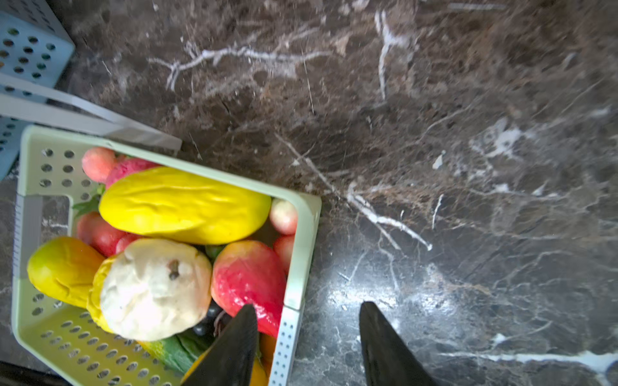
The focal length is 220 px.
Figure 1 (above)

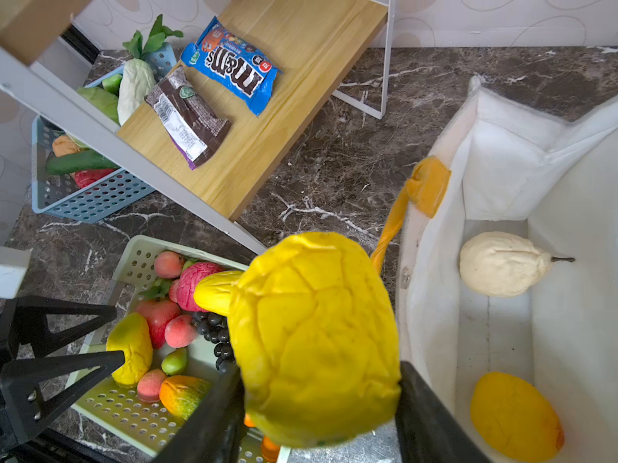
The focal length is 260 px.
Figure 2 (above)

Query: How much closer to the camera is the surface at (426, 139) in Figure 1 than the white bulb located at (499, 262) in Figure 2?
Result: 3.6 inches.
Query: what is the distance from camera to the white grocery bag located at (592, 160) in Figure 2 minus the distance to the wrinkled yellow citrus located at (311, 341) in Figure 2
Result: Around 5.4 inches.
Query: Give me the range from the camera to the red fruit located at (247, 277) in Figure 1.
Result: Around 5.9 inches.
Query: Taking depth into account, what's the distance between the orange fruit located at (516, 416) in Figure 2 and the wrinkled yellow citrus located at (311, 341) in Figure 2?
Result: Around 11.3 inches.
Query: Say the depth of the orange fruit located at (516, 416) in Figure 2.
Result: Around 9.3 inches.
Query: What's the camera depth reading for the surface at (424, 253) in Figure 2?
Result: Around 8.2 inches.
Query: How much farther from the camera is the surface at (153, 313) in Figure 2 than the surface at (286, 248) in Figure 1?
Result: 7.7 inches.
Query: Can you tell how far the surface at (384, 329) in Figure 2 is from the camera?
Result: Around 3.2 inches.
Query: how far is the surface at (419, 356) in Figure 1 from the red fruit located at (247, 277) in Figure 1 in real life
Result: Around 6.5 inches.
